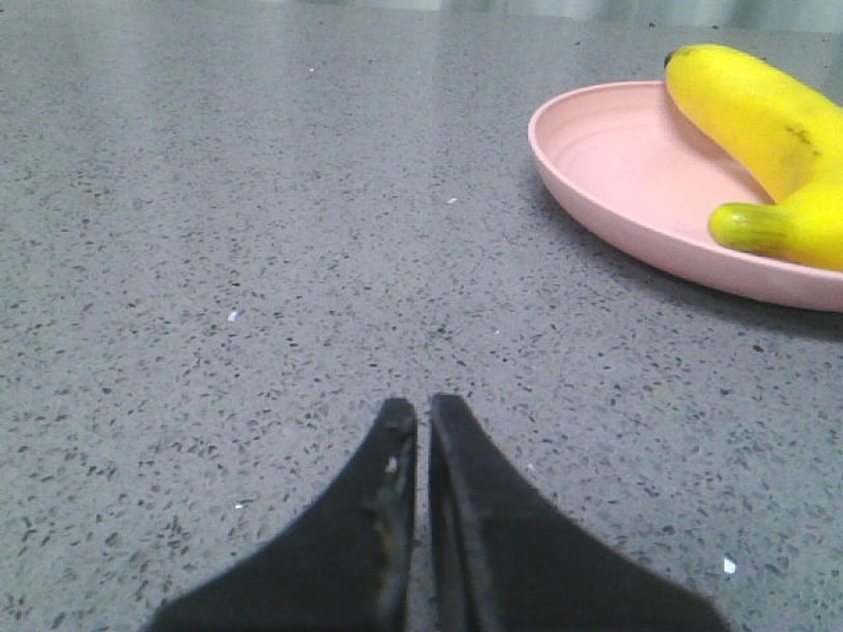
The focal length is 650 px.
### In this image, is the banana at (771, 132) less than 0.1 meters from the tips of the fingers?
nope

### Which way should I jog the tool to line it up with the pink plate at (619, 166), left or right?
right

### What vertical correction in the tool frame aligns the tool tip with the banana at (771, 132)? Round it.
up by 4 centimeters

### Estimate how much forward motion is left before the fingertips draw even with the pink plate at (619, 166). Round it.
approximately 23 centimeters

